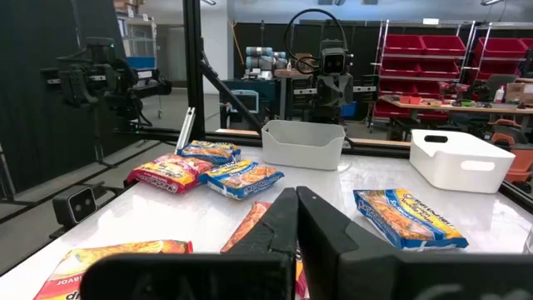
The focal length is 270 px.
The straight-line distance between the gripper tips and the dark red Maruchan packet at (172,171) is 44 cm.
